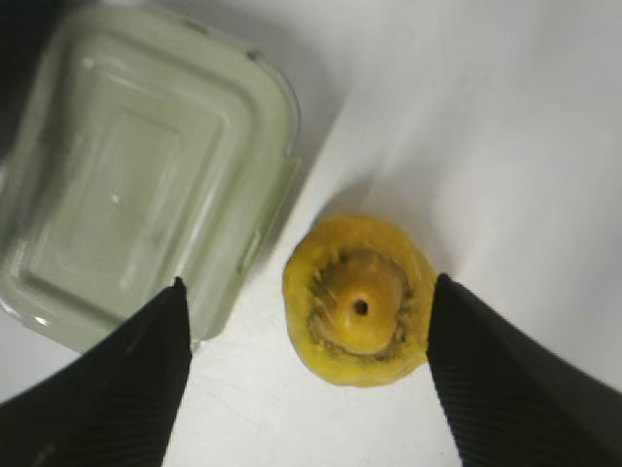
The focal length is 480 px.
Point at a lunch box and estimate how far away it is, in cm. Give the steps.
Location: (127, 195)
Opposite edges: (72, 348), (206, 29)
Apparent span = √((206 − 72)² + (348 − 29)²) = 346 px
True span ≈ 13.7 cm
Distance = focal length × true span ÷ apparent span = 480 × 13.7 ÷ 346 = 19.0 cm
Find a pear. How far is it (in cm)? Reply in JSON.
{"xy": [360, 297], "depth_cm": 14.9}
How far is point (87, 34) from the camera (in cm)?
16.9
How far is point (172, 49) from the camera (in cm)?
16.7
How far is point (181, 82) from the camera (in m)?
0.168
